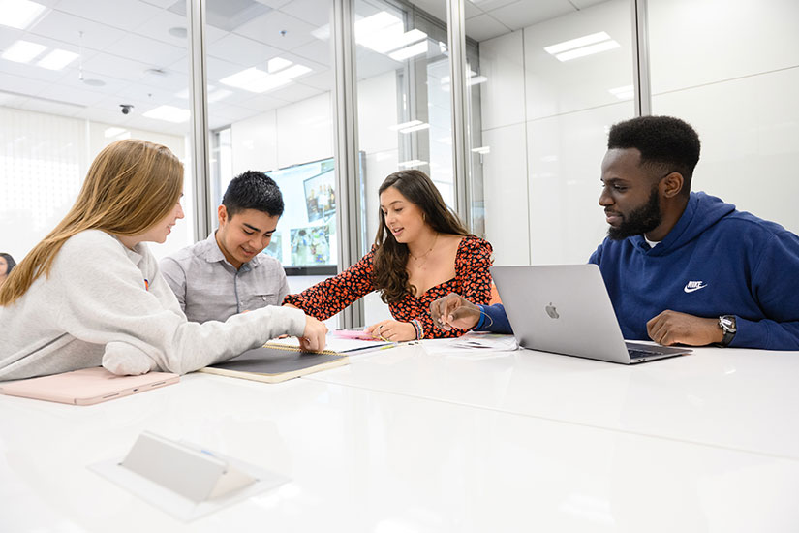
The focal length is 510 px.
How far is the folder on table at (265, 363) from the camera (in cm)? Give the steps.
Edges: (210, 365), (344, 364)
Physical span: about 30.9 cm
Span in pixels = sqrt((344 - 210)^2 + (365 - 364)^2) = 134 px
Distance = focal length * physical span / span in pixels = 510 * 30.9 / 134 = 117.6 cm
